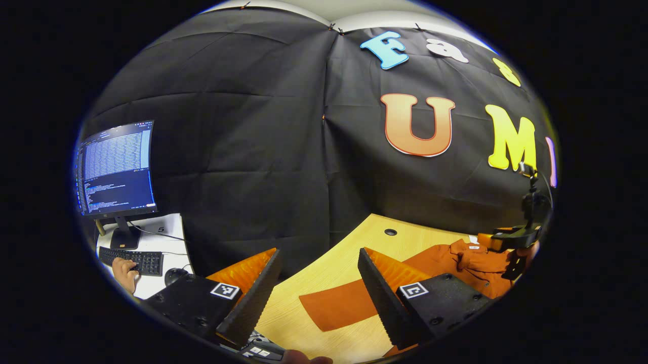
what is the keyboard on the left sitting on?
a white desk
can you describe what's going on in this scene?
a gripper with two orange and black jaws is reaching over a pale wooden table with orange-brown cloth on it. behind it is a black cloth backdrop with colourful letters stuck on, and to the left there's a monitor and a hand at a keyboard on a white desk. another black and orange device can be seen over on the right.
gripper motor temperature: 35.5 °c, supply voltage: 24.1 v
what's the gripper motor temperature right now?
the gripper motor is at 35.5 °c.
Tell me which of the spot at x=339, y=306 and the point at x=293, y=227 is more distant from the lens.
point at x=293, y=227
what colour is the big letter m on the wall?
yellow
